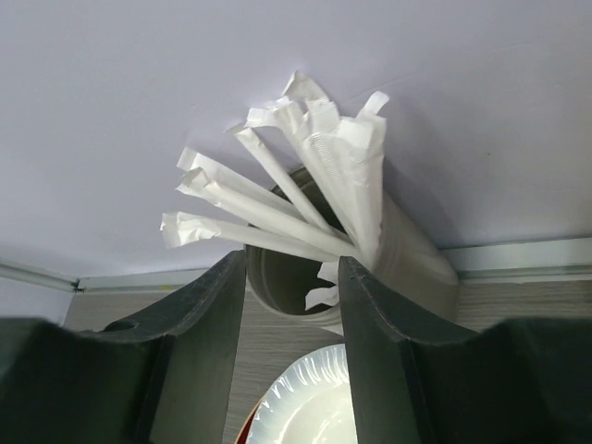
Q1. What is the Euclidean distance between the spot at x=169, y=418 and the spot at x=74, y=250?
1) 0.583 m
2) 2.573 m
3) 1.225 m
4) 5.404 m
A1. 1) 0.583 m

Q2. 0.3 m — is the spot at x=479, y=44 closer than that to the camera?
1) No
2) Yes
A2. 2) Yes

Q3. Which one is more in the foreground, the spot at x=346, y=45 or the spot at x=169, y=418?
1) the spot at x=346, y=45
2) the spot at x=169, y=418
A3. 2) the spot at x=169, y=418

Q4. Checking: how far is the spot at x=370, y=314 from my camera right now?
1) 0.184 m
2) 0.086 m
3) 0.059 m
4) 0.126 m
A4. 2) 0.086 m

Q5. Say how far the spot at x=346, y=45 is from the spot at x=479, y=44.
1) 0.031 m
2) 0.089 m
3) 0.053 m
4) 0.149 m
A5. 3) 0.053 m

